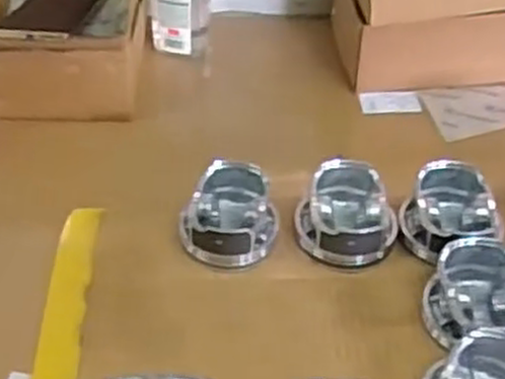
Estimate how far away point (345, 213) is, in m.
0.633
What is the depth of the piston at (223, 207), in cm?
66.7
